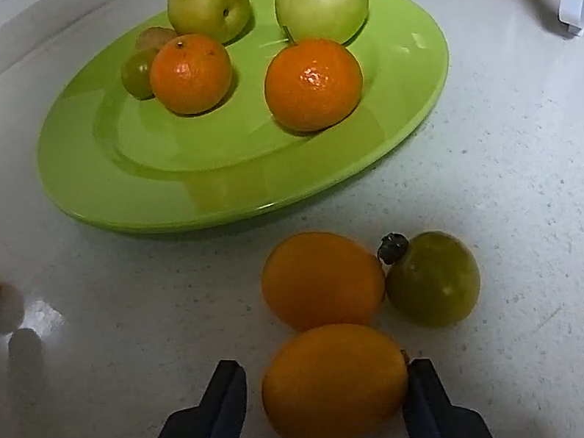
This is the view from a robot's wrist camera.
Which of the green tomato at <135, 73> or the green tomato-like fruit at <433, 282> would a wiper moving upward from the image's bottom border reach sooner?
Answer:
The green tomato-like fruit.
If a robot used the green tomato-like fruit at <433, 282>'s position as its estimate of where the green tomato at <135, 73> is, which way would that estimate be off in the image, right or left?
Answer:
Right.
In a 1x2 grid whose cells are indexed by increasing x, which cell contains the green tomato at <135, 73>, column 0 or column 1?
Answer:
Column 0.
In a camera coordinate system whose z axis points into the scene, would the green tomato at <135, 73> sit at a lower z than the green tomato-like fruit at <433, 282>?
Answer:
No.
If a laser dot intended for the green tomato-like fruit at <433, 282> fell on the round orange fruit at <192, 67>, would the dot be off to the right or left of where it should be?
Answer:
Left.
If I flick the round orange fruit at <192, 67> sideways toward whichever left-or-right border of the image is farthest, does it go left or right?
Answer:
Right.
